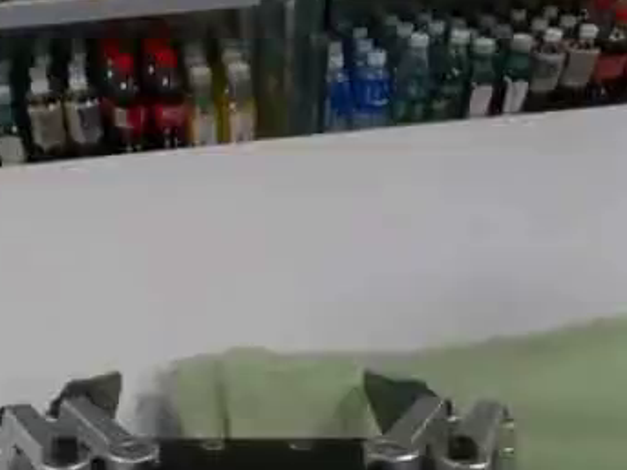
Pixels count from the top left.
Please report how much more distance separates the camera from the point at x=306, y=247 than from the green cloth near x=574, y=421. 2.9 inches.
Work out how far the point at x=95, y=103 is from the green cloth near x=574, y=421. 38.8 inches.
Judging by depth only, is the point at x=379, y=191 nearer to the viewer than the point at x=147, y=2? Reply YES or NO. YES.
Depth reading at the point at x=273, y=147? 15.7 inches.
